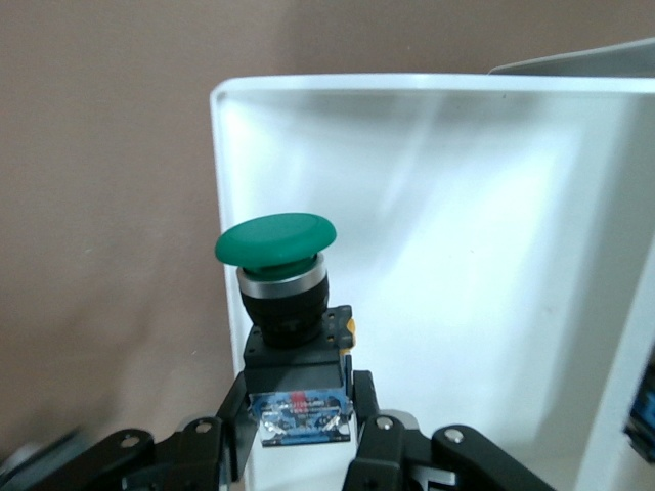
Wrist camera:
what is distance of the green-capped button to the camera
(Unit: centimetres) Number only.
12.3
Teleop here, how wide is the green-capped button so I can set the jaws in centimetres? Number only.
3.9
